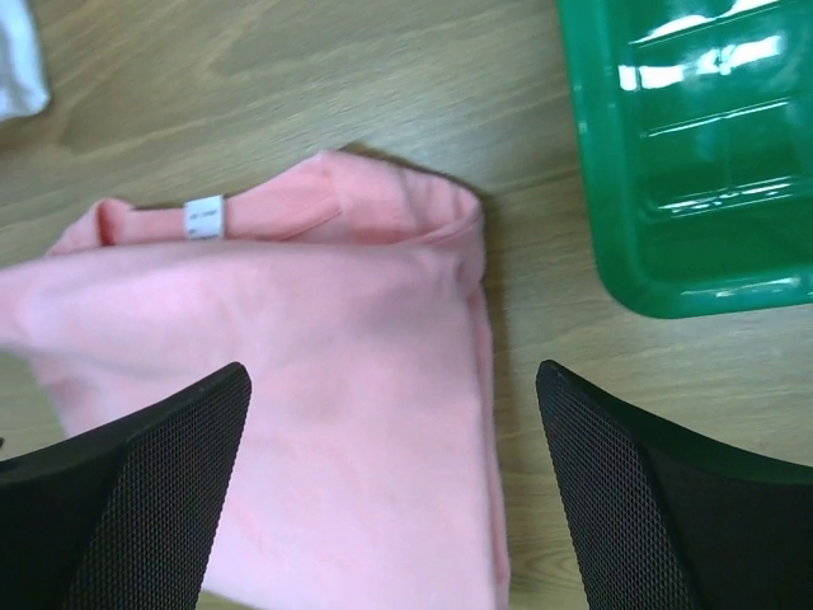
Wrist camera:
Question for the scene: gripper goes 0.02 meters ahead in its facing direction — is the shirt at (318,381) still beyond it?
yes
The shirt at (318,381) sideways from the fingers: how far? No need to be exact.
3 centimeters to the left
